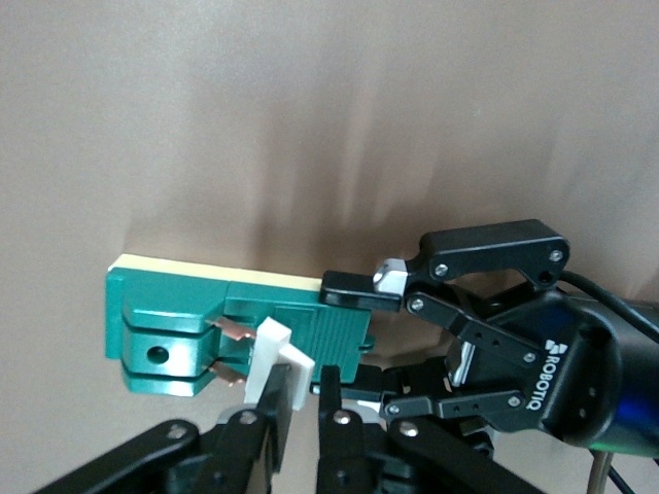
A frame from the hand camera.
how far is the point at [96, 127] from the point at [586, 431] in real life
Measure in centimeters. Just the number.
25.3
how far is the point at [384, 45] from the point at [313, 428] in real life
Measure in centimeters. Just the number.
21.4
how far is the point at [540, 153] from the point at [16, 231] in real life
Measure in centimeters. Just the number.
25.2
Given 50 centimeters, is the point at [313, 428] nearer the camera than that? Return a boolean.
True
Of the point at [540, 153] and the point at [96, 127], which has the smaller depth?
point at [96, 127]
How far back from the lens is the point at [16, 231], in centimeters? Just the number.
18.0
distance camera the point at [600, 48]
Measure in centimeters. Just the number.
18.3
